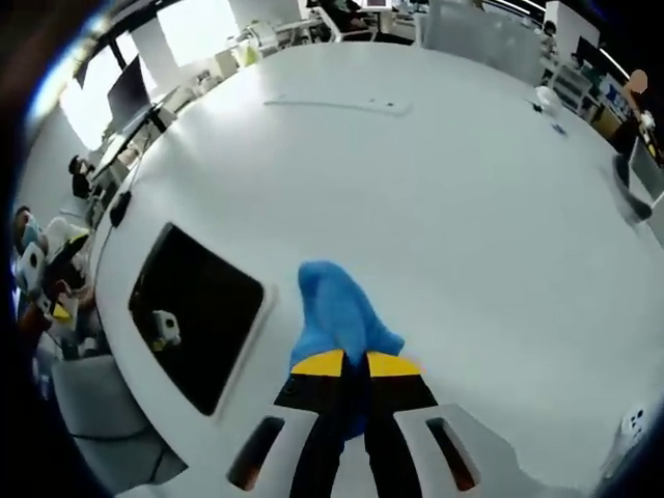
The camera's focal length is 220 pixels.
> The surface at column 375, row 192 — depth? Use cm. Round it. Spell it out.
twenty-two centimetres
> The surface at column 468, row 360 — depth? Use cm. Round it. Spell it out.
fifteen centimetres
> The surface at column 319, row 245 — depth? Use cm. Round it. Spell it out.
twenty centimetres
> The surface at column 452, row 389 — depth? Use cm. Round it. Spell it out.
fourteen centimetres
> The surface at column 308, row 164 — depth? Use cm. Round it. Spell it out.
twenty-five centimetres
